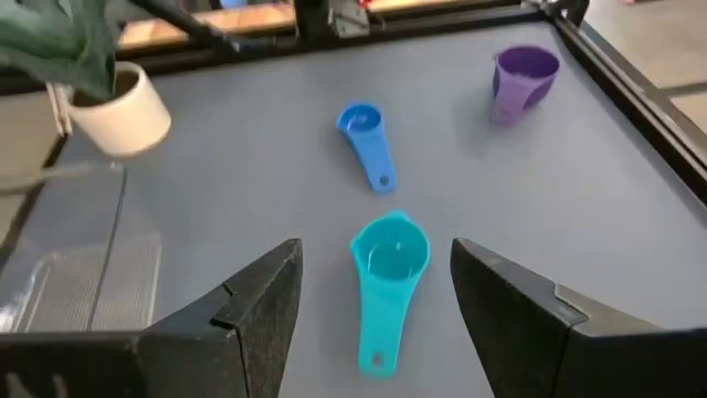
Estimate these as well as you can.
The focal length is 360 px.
Distance of the spot at pixel 510,307 from camera < 30 millimeters?
nope
Compare the depth of the teal cup at 388,257 and the spot at pixel 431,184. Which is farther?
the spot at pixel 431,184
Which is at a greater distance from the camera, the spot at pixel 477,313 or the spot at pixel 78,17?
the spot at pixel 78,17
So how far away from us is the spot at pixel 217,135 in this picture? In mm, please. A rough figure will do.
489 millimeters
Work out how far the teal cup at 388,257 is from the spot at pixel 245,41. In mm, please. A rough figure will do.
441 millimeters
